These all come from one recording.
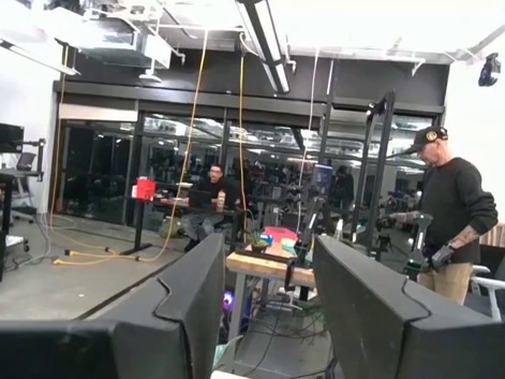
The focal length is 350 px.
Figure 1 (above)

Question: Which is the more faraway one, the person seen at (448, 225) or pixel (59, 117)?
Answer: pixel (59, 117)

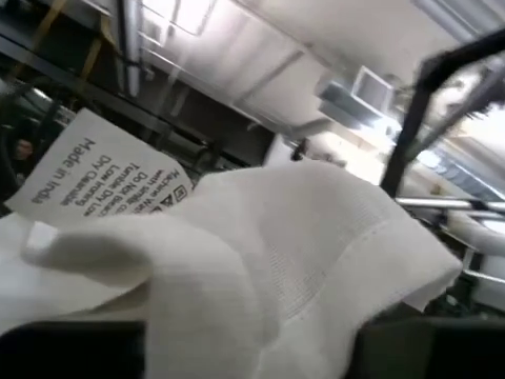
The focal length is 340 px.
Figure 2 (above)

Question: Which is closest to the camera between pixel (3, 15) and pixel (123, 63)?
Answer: pixel (123, 63)

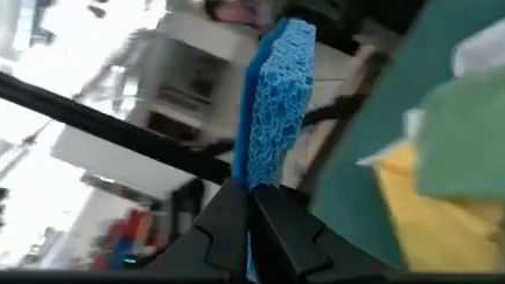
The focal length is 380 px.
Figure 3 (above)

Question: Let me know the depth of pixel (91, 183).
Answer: about 4.05 meters

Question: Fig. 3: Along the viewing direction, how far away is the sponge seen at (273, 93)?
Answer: about 0.09 meters

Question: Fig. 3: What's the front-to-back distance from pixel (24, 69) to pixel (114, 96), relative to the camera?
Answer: about 0.86 meters

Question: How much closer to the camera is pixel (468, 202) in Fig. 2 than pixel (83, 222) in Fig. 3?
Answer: 1.09 meters

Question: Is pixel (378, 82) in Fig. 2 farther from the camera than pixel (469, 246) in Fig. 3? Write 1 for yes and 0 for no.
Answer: 1

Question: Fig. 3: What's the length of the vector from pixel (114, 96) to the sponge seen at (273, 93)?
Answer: about 4.56 meters

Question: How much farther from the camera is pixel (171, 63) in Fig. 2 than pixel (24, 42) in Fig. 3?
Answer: 0.66 meters

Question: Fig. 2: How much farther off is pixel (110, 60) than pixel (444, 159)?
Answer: about 1.00 meters

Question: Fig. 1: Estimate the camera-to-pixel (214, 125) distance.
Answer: about 5.23 meters

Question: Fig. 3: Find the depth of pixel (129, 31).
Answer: about 4.28 meters

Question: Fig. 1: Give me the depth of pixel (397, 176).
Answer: about 4.81 meters

